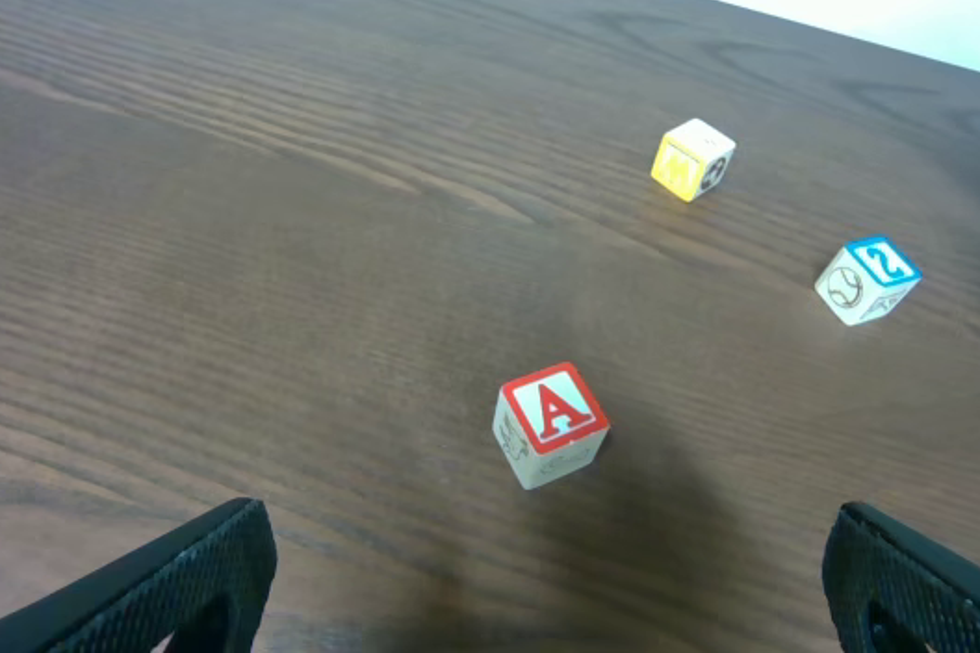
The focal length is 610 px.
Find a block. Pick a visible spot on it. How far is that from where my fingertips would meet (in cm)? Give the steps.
Where the fingertips would meet: pixel (538, 533), depth ≈ 9.5 cm
Block: pixel (550, 427), depth ≈ 20.5 cm
Forward = object depth - fingertip depth = 20.5 - 9.5 = 11.0 cm
Right of the fingertips ≈ 0.3 cm
Down from the fingertips ≈ 0.3 cm
Total distance = sqrt(forward^2 + right^2 + down^2) = sqrt(11.0^2 + 0.3^2 + 0.3^2) = 11.0 cm
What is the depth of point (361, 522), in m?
0.204
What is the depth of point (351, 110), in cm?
34.4
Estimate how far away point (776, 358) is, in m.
0.282
